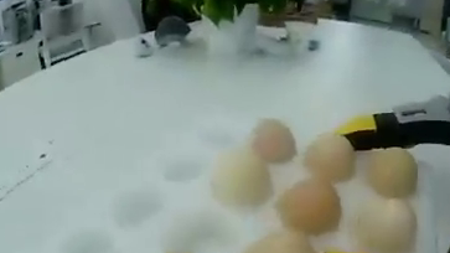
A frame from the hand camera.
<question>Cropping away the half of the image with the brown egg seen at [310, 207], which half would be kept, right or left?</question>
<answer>Left</answer>
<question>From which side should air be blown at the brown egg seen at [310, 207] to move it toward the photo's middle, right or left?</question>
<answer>Right</answer>
